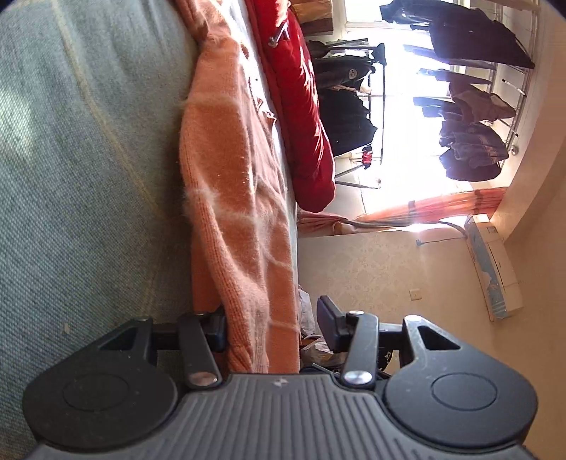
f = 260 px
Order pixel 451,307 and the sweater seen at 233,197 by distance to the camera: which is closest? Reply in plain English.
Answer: In this photo, of pixel 451,307 and the sweater seen at 233,197, the one closer to the camera is the sweater seen at 233,197.
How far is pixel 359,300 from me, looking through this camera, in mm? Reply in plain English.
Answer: Relative to the camera, pixel 359,300 sits at a depth of 1841 mm.
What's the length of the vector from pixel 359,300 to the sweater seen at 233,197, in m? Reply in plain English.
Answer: The estimated distance from the sweater seen at 233,197 to pixel 359,300 is 1.867 m.
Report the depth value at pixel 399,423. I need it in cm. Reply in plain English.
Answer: Pixel 399,423 sits 4.1 cm from the camera.
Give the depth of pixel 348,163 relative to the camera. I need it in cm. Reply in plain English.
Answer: The estimated depth of pixel 348,163 from the camera is 287.8 cm.
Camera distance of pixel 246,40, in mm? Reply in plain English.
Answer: Pixel 246,40 appears at a camera distance of 421 mm.
